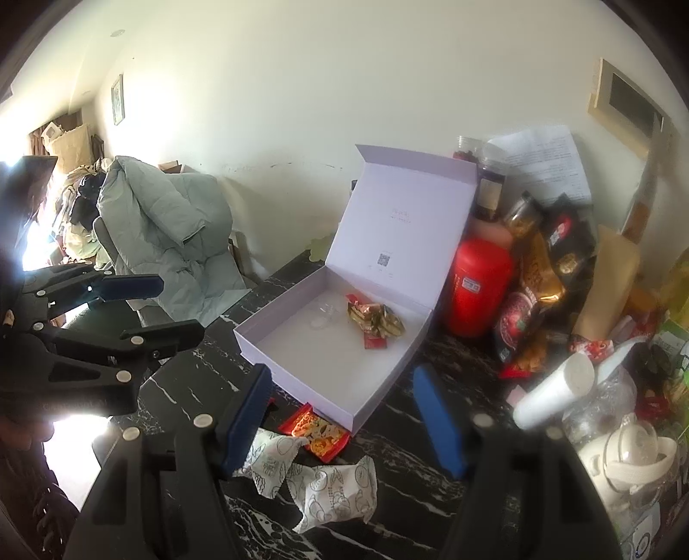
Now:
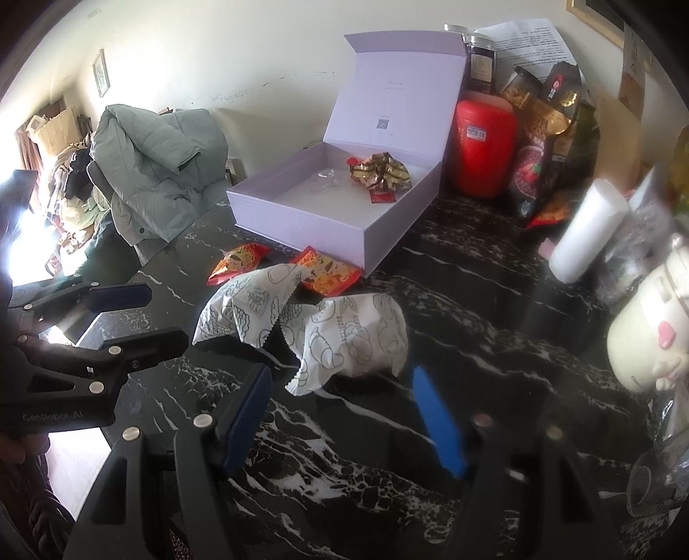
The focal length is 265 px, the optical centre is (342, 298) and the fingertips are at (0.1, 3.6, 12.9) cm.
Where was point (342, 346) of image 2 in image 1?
[331, 510]
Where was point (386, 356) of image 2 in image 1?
[359, 515]
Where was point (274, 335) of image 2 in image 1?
[282, 488]
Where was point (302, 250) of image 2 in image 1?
[302, 404]
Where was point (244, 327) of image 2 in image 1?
[261, 486]
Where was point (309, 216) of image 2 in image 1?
[309, 390]
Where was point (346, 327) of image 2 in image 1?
[334, 496]
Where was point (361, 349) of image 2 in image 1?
[344, 511]
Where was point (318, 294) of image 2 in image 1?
[315, 456]
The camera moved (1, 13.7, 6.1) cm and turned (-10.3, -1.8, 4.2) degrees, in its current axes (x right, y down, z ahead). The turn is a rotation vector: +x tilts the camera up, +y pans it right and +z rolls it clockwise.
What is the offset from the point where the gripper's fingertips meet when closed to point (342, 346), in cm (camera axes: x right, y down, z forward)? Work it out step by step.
Same point in image 1: (331, 510)
Lens distortion: too large to triangulate
Estimated depth: about 16.9 cm
Right of the camera = (x - centre x) * depth / focal length = (342 - 342) * 16.9 / 265 = 0.0 cm
Down from the camera = (y - centre y) * depth / focal length = (346 - 298) * 16.9 / 265 = 3.1 cm
Offset = (right, down, depth) - fingertips = (0.0, 3.1, 16.9) - (0.1, 3.6, 12.9) = (-0.1, -0.5, 4.0) cm
Between the fingers? no
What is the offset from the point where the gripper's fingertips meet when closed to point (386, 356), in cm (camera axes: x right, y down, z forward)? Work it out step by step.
Same point in image 1: (359, 515)
Lens distortion: too large to triangulate
Estimated depth: about 17.3 cm
Right of the camera = (x - centre x) * depth / focal length = (386 - 342) * 17.3 / 265 = 2.9 cm
Down from the camera = (y - centre y) * depth / focal length = (356 - 298) * 17.3 / 265 = 3.8 cm
Offset = (right, down, depth) - fingertips = (2.9, 3.8, 17.3) - (0.1, 3.6, 12.9) = (2.8, 0.2, 4.4) cm
Between the fingers? no
